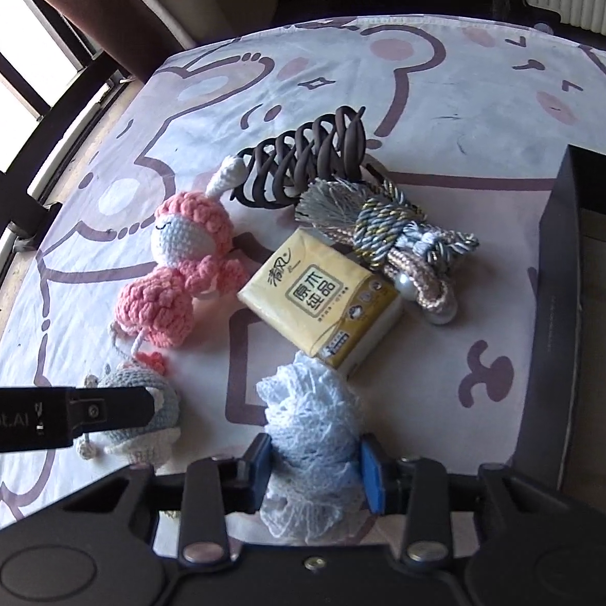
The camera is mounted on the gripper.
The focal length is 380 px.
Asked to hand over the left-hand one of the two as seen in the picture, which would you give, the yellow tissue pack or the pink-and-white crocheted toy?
The pink-and-white crocheted toy

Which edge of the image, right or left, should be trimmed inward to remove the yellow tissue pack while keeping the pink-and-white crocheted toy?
Right

